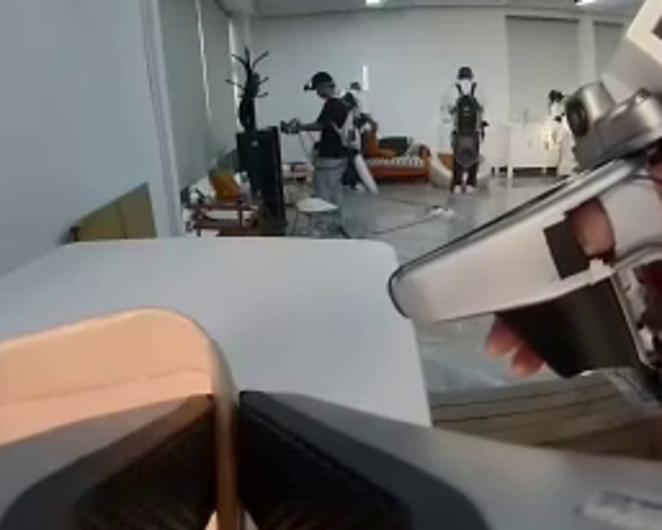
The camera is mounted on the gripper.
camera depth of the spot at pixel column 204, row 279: 47.6 centimetres
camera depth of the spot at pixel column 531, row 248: 14.3 centimetres
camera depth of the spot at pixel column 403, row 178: 530.6 centimetres
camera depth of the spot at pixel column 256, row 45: 408.0 centimetres
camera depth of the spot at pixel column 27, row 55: 61.4 centimetres
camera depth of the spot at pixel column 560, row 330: 16.7 centimetres
